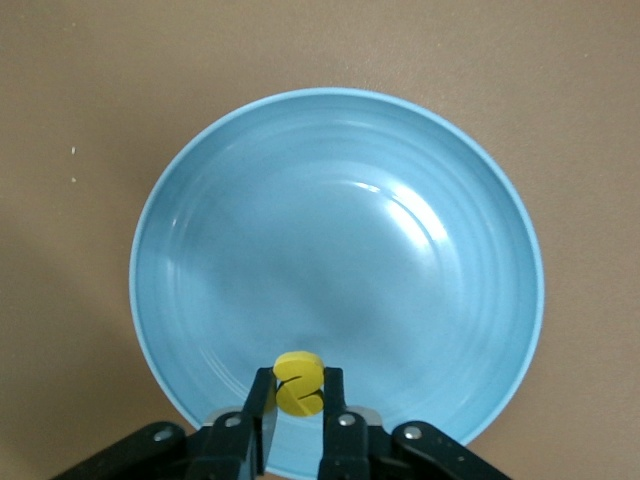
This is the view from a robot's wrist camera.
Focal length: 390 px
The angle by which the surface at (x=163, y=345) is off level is 31 deg.
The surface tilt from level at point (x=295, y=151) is 22 deg.
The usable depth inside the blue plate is 0.021 meters.
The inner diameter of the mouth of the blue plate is 0.186 meters.
